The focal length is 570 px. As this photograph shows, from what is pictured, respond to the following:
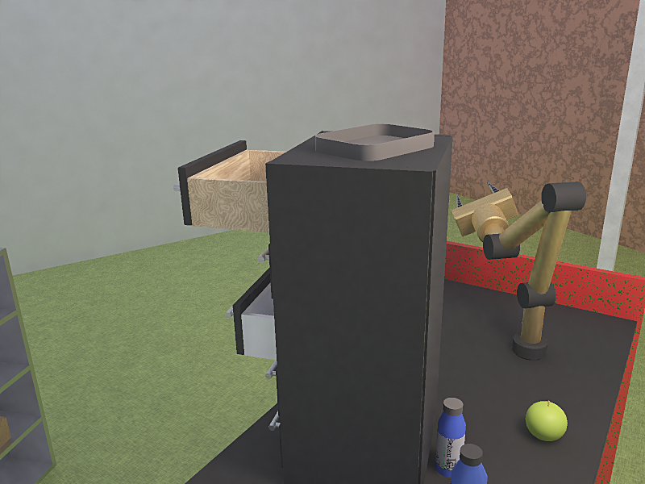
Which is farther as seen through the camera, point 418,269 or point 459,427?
point 459,427

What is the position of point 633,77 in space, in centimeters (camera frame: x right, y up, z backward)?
(129.5, 68.4, -236.4)

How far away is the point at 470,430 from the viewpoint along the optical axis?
102.3cm

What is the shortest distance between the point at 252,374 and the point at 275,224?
1793 mm

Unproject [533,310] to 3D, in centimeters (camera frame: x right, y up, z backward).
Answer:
(44.7, -14.6, -120.3)

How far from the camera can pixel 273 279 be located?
779 mm

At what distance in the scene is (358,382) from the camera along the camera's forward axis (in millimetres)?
797

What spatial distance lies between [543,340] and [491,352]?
113 millimetres

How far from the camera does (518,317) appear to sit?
1412 millimetres

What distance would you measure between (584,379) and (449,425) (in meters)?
0.435

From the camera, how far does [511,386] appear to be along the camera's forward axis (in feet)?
3.749

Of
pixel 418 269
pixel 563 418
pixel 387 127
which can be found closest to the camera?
pixel 418 269

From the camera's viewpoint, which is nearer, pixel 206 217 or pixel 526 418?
pixel 206 217

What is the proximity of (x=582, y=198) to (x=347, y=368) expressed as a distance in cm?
58.0

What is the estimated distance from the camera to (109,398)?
2.292m

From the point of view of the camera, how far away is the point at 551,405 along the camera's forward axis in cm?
98.6

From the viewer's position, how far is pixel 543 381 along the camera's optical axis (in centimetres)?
115.6
